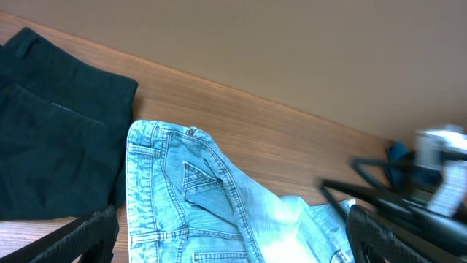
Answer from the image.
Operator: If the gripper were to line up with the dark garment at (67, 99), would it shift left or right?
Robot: left
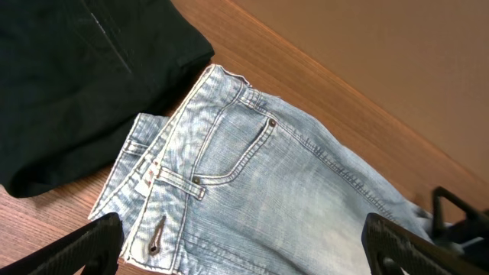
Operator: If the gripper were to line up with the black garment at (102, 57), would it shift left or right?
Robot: left
